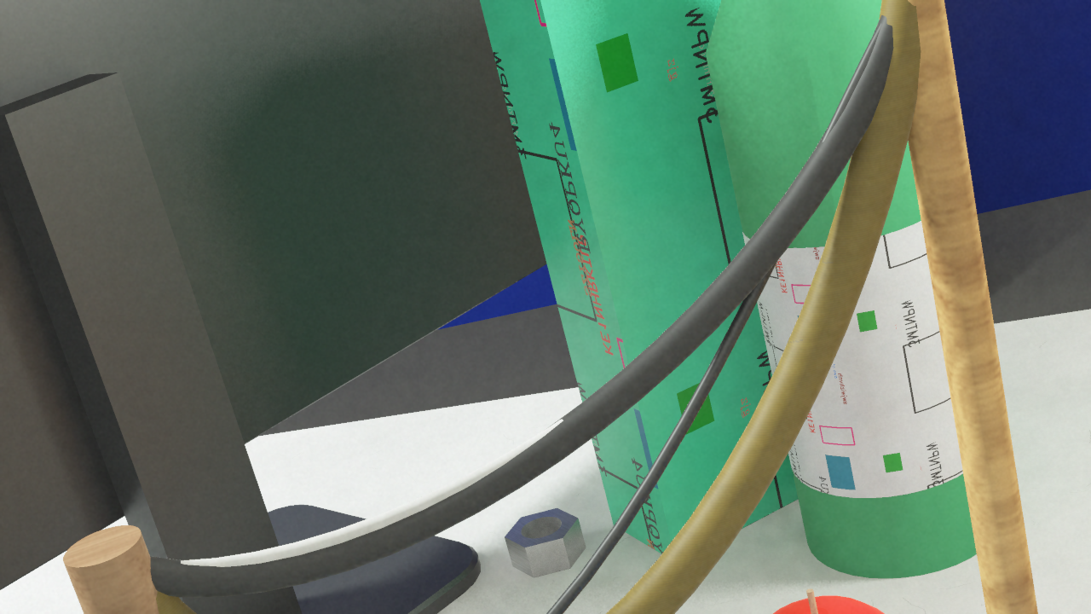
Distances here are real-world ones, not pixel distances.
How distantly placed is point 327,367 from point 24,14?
228mm

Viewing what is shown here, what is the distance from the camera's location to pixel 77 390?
0.69m

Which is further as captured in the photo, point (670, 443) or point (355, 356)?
point (355, 356)

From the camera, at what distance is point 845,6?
60.0 centimetres

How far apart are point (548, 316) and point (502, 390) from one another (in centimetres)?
32.7

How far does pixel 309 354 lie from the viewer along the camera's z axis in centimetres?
77.8

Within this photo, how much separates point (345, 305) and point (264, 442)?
9.14 inches

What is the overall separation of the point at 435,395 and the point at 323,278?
206.2 centimetres

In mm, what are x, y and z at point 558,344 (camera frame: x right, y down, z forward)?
(25, 69, 2922)

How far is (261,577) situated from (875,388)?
13.67 inches

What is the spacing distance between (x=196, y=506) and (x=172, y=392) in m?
0.05

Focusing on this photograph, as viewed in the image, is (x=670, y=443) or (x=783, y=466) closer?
(x=670, y=443)

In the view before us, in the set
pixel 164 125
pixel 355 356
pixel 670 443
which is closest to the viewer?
pixel 670 443

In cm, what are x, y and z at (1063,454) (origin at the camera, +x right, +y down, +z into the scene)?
(24.4, 7.0, 74.1)

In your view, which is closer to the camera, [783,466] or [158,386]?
[158,386]

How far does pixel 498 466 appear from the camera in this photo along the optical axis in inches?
14.84

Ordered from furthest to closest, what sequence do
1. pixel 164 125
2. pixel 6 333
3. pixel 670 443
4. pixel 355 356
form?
pixel 355 356 → pixel 164 125 → pixel 6 333 → pixel 670 443

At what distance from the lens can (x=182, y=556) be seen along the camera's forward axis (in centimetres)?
70.0

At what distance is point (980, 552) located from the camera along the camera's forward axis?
1.398 feet

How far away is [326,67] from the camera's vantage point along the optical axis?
774 mm

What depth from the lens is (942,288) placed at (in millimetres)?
398

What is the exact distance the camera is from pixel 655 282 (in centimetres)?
69.7

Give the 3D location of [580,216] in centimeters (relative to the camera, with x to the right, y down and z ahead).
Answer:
(1.5, -4.0, 68.5)
